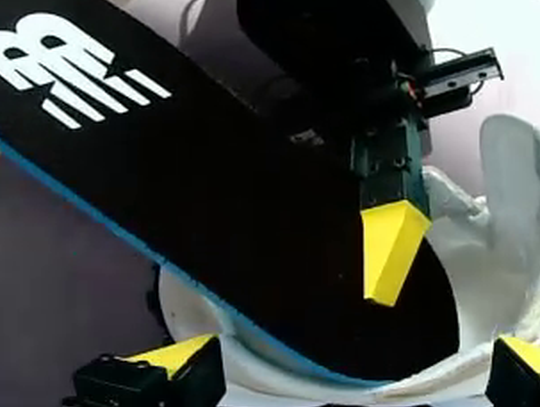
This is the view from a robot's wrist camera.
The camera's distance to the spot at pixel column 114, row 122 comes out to 8.4 centimetres.
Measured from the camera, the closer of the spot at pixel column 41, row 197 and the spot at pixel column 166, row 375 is the spot at pixel column 166, row 375.
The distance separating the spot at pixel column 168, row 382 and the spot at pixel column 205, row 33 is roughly 38.6 centimetres.
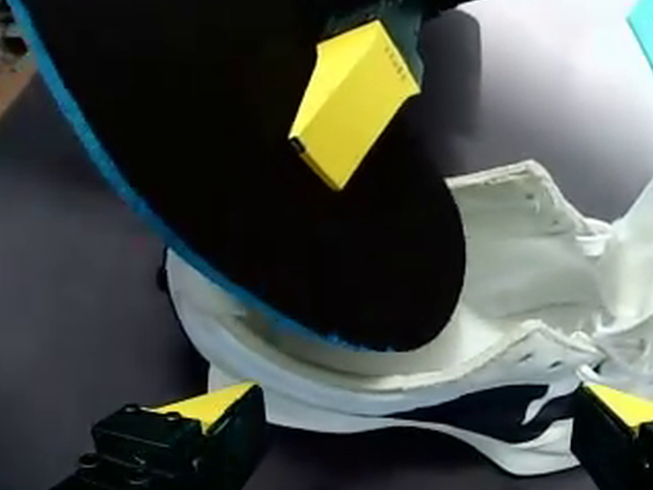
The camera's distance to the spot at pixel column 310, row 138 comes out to 9.7 centimetres.
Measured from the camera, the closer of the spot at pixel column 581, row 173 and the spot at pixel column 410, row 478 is the spot at pixel column 410, row 478.
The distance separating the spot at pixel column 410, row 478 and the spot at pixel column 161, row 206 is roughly 18.2 centimetres.
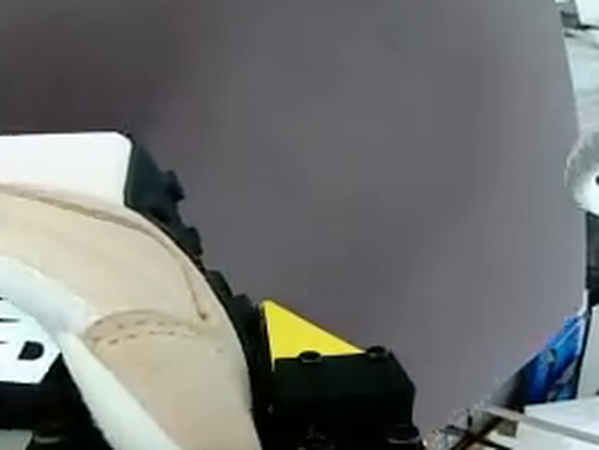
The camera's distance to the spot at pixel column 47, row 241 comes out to 7.4 centimetres.
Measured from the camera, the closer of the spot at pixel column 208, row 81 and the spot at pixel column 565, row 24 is the spot at pixel column 208, row 81.
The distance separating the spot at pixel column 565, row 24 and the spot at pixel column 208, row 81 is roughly 241.6 centimetres.
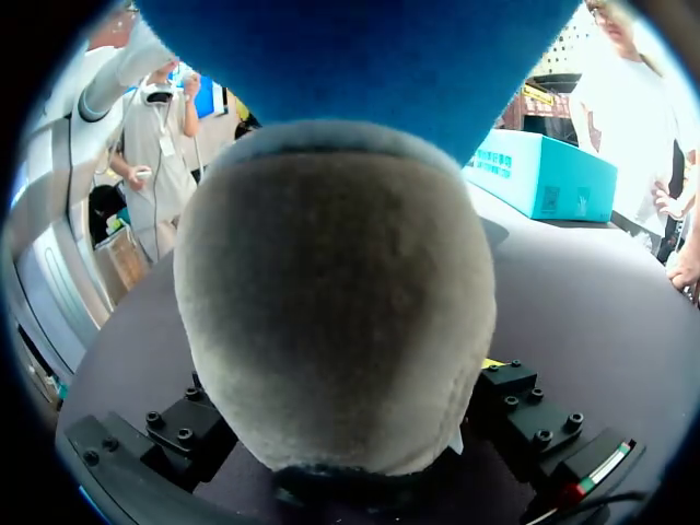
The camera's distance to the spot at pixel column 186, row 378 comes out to 11.4 centimetres.
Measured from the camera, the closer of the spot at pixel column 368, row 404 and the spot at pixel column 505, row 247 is the spot at pixel column 368, row 404.
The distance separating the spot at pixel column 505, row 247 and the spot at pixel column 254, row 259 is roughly 26.8 centimetres.
